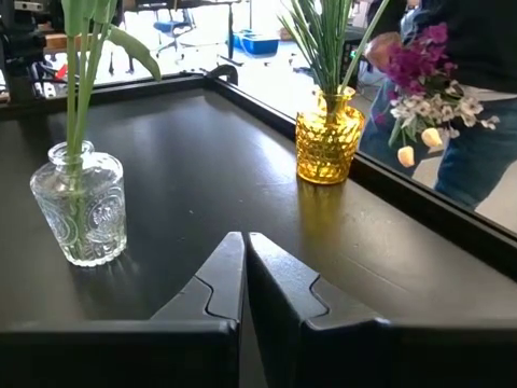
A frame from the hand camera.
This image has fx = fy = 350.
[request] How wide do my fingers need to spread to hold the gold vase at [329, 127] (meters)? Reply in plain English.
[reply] The span of the gold vase at [329, 127] from edge to edge is 0.067 meters.
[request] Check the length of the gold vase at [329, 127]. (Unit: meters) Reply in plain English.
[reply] Judging from the image, the gold vase at [329, 127] is about 0.097 meters long.
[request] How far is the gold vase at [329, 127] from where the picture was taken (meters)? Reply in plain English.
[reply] Looking through the camera, the gold vase at [329, 127] is about 0.365 meters away.
